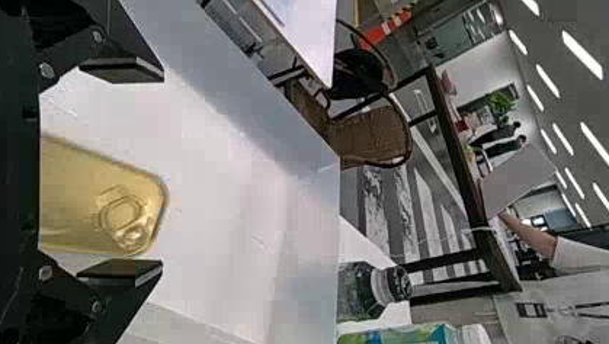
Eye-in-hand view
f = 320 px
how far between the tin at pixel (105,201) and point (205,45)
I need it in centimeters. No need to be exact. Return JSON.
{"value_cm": 19}
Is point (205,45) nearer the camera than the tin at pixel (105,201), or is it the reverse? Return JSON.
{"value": "tin at pixel (105,201)"}
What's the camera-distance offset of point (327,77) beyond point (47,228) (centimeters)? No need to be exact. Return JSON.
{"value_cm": 88}
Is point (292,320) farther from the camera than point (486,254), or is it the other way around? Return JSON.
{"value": "point (486,254)"}
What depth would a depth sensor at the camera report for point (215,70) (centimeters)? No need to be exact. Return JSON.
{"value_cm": 35}
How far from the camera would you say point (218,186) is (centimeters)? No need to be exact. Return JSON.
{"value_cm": 35}
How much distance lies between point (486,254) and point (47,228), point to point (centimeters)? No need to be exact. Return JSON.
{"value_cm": 117}
